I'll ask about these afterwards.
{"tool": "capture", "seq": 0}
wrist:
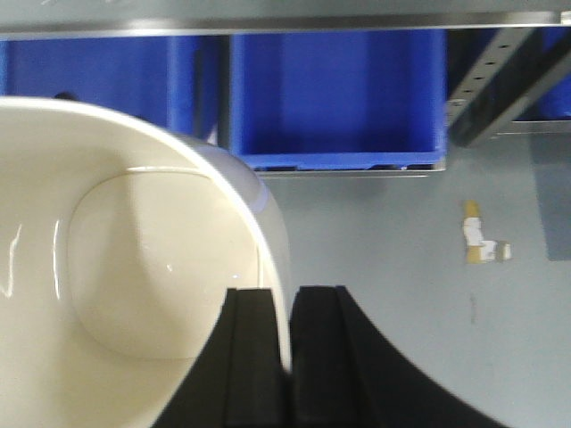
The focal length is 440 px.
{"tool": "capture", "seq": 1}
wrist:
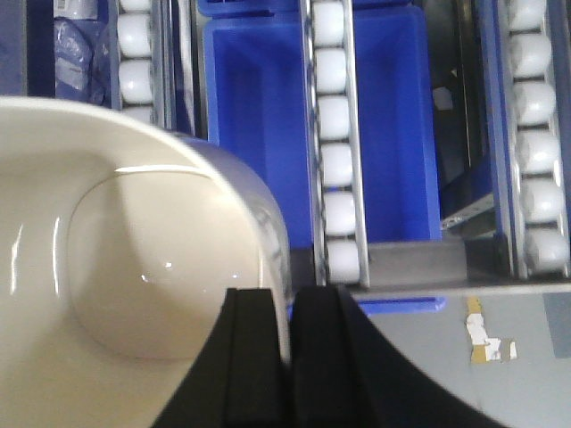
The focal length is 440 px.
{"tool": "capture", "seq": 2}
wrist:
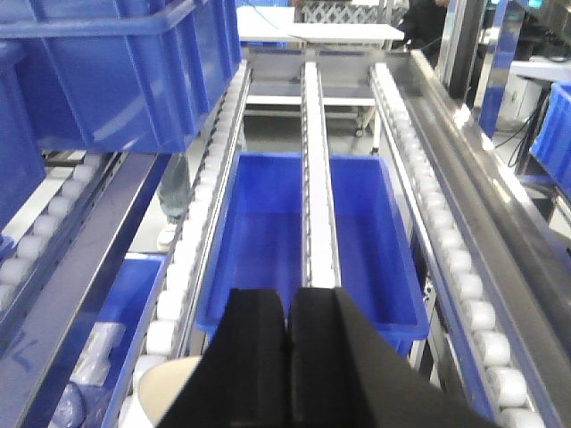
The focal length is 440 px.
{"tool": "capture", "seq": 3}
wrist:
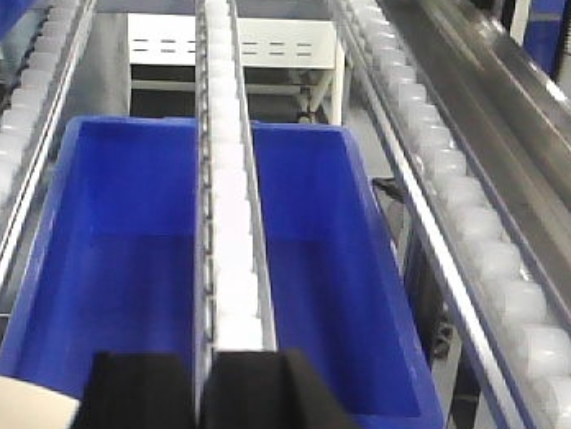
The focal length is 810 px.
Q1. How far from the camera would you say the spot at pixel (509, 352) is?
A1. Around 40.9 centimetres

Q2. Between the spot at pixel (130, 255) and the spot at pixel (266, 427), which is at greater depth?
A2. The spot at pixel (130, 255)

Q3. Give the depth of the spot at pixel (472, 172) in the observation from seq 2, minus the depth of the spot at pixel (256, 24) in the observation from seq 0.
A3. 18.6 centimetres

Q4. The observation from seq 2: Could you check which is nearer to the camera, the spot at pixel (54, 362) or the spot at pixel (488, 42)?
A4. The spot at pixel (54, 362)

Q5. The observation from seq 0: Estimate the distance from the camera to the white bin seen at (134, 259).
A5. Around 18.7 centimetres

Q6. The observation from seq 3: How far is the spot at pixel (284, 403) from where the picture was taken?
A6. Around 10.0 centimetres

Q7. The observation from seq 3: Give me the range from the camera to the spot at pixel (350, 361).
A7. Around 84.6 centimetres

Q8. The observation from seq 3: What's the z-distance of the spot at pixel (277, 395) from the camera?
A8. Around 10.2 centimetres

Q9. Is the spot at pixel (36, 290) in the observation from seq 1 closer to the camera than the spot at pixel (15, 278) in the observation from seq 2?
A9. Yep

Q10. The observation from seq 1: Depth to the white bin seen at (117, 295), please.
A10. Around 17.8 centimetres

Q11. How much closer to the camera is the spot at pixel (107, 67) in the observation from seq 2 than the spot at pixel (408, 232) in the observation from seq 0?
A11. 54.4 centimetres

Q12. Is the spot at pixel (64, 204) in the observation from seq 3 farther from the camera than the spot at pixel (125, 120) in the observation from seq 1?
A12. Yep

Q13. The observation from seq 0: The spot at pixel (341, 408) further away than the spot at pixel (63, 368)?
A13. Nope

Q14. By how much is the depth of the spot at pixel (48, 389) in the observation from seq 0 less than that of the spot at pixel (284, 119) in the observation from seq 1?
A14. 68.4 centimetres

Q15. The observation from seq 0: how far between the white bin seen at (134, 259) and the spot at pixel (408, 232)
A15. Around 92.7 centimetres

